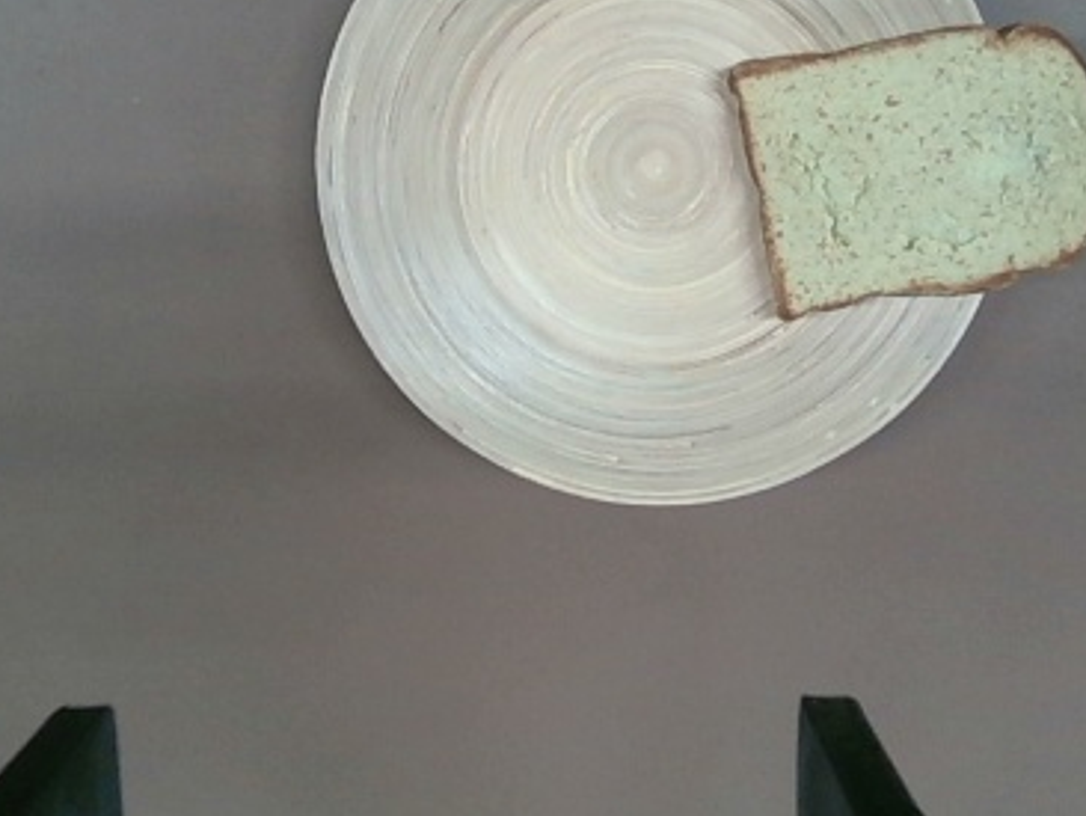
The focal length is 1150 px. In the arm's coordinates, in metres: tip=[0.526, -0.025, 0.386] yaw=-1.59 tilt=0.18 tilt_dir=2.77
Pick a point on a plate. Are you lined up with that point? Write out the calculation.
Plate: pixel (538, 203)
Spot straight below the gripper: (566, 213)
Gap right in the picture ≈ -0.013 m
Gap up in the picture ≈ 0.005 m
Picture right, in the arm's axes = (cos(yaw), sin(yaw)) = (cos(-1.59), sin(-1.59)) = (-0.019, -1.000)
Picture up, in the arm's axes = (-sin(yaw), cos(yaw)) = (1.000, -0.019)
Move = gap right × picture right + gap up × picture up = -0.013 × (-0.019, -1.000) + 0.005 × (1.000, -0.019) = (0.005, 0.013) m
Target = tip + move = (0.526, -0.025) + (0.005, 0.013) = (0.531, -0.012) m
Distance to move = √(0.005² + 0.013²) = 0.014 m
Lined up (within 0.02 m)? 0.014 < 0.02, so yes
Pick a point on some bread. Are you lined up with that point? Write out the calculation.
Bread: pixel (927, 164)
Spot straight below the gripper: (566, 213)
Gap right in the picture ≈ 0.152 m
Gap up in the picture ≈ 0.028 m
Picture right, in the arm's axes = (cos(yaw), sin(yaw)) = (cos(-1.59), sin(-1.59)) = (-0.019, -1.000)
Picture up, in the arm's axes = (-sin(yaw), cos(yaw)) = (1.000, -0.019)
Move = gap right × picture right + gap up × picture up = 0.152 × (-0.019, -1.000) + 0.028 × (1.000, -0.019) = (0.025, -0.153) m
Target = tip + move = (0.526, -0.025) + (0.025, -0.153) = (0.551, -0.178) m
Distance to move = √(0.025² + (-0.153)²) = 0.155 m
Lined up (within 0.02 m)? 0.155 ≥ 0.02, so no
